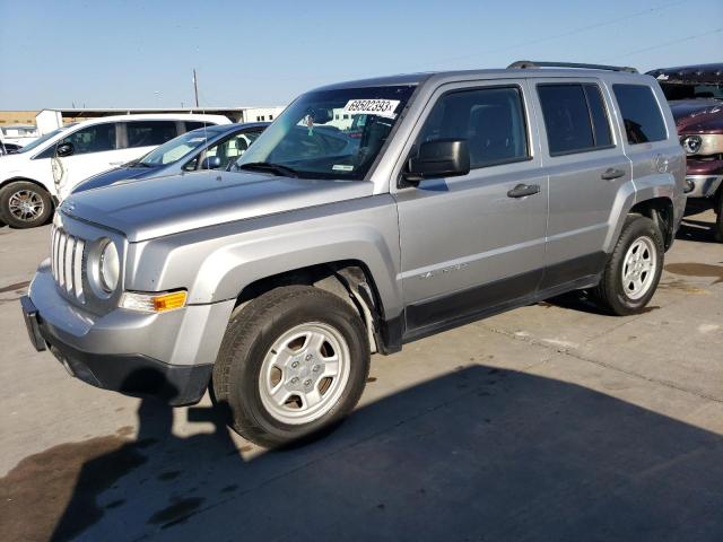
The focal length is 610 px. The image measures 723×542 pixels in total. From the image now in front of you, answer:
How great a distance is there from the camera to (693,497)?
259cm

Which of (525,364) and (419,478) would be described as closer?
(419,478)

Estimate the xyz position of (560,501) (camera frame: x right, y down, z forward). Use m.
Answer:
(0.85, 0.99, 2.62)

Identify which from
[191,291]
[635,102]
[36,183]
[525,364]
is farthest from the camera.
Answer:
[36,183]

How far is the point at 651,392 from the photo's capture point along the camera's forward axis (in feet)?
11.8

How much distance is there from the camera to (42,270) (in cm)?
371

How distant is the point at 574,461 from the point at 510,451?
0.99 ft

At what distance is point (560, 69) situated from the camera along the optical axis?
4.44m

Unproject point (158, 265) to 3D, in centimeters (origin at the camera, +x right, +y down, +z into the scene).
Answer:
(-88, -2, 266)

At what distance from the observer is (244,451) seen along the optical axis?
3156mm

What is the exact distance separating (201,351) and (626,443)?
2.12 meters

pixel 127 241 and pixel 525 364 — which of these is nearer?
pixel 127 241

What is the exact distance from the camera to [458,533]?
8.05 feet

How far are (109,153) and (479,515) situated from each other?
10091 mm

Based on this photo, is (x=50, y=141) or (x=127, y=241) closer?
(x=127, y=241)

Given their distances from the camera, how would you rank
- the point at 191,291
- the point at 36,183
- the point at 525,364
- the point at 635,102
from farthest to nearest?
1. the point at 36,183
2. the point at 635,102
3. the point at 525,364
4. the point at 191,291

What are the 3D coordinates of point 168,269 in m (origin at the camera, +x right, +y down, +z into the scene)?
(-0.84, -0.01, 2.66)

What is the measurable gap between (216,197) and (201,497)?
4.75ft

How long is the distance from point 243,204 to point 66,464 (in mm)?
1596

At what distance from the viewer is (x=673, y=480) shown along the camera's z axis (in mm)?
2727

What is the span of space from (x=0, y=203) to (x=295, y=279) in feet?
30.7

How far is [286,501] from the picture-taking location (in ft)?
8.90

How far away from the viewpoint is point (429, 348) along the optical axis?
4426 millimetres
